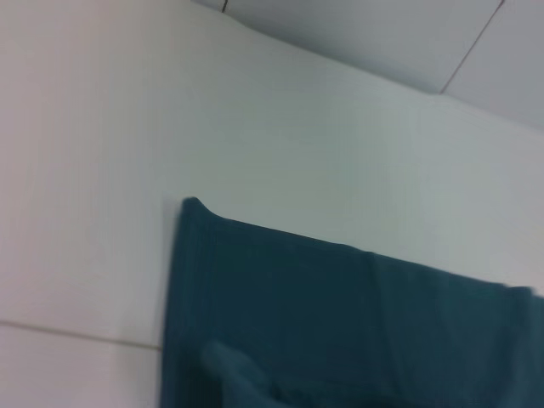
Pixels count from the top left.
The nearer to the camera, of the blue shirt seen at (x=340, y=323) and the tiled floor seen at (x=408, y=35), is the blue shirt.
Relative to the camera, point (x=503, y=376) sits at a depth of 41.2 cm.
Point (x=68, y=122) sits 44.6 cm from the camera.
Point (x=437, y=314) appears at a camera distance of 44.0 cm.
